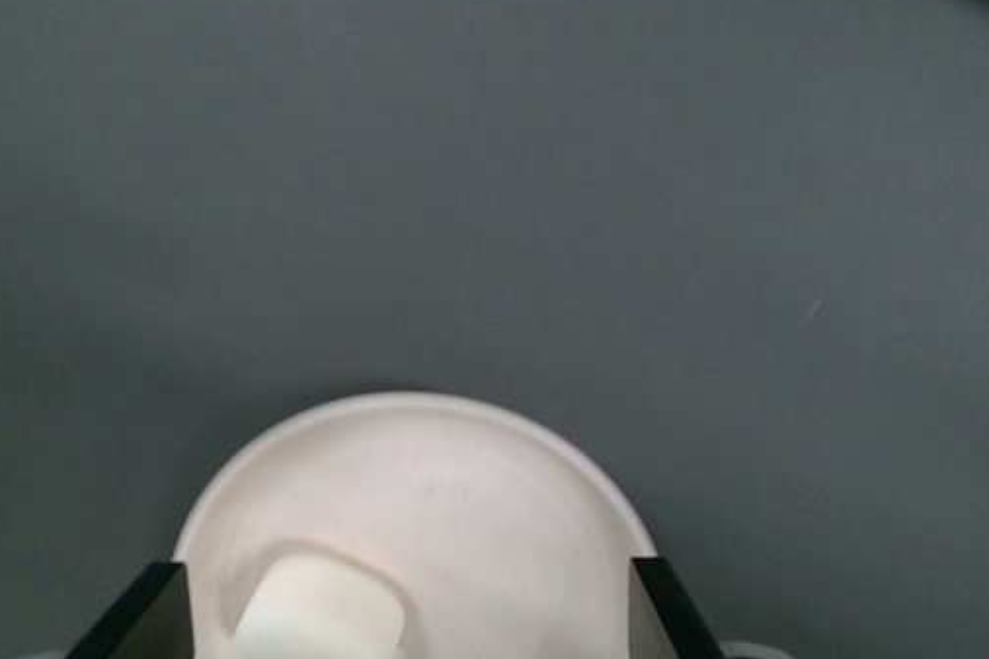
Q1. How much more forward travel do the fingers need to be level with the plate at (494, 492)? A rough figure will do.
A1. approximately 15 cm

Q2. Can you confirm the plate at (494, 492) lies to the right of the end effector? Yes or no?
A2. yes

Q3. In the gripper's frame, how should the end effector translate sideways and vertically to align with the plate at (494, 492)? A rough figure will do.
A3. 2 cm right; 2 cm down

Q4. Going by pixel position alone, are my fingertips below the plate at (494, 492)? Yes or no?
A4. yes

